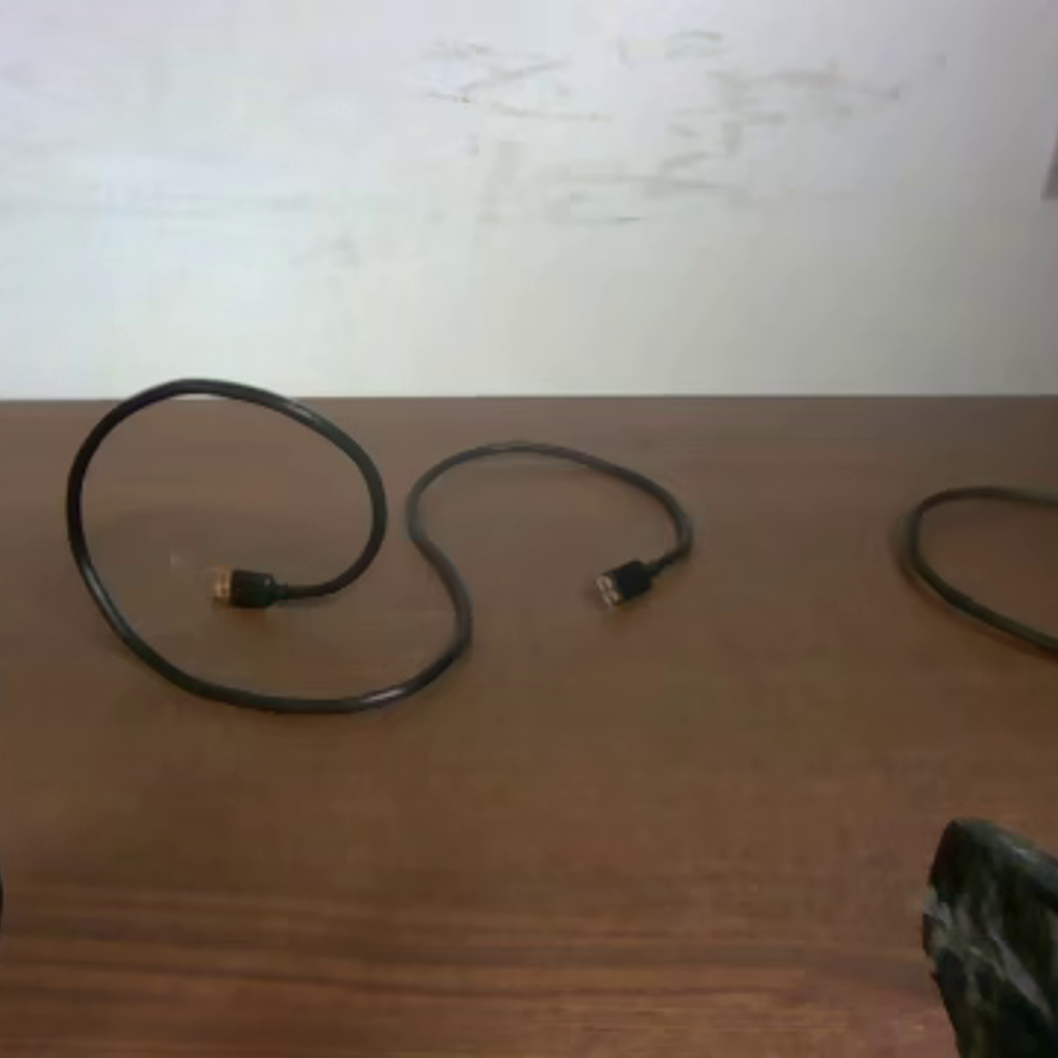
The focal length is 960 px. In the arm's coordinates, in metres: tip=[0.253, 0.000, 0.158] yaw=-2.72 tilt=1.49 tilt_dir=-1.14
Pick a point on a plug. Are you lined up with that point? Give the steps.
Plug: pixel (624, 583)
Where the gripper would land, going straight down: below the image
Gap right in the image ~ 0.064 m
Gap up in the image ~ 0.291 m
Image right, in the arm's axes = (cos(yaw), sin(yaw)) = (cos(-2.72), sin(-2.72)) = (-0.912, -0.409)
Image up, in the arm's axes = (-sin(yaw), cos(yaw)) = (0.409, -0.912)
Move = gap right * image right + gap up * image up = 0.064 * (-0.912, -0.409) + 0.291 * (0.409, -0.912) = (0.061, -0.292) m
Goal = tip + move = (0.253, 0.000) + (0.061, -0.292) = (0.314, -0.292) m
Length of the move = sqrt(0.061**2 + (-0.292)**2) = 0.298 m
Lined up (within 0.02 m)? 0.298 >= 0.02, so no
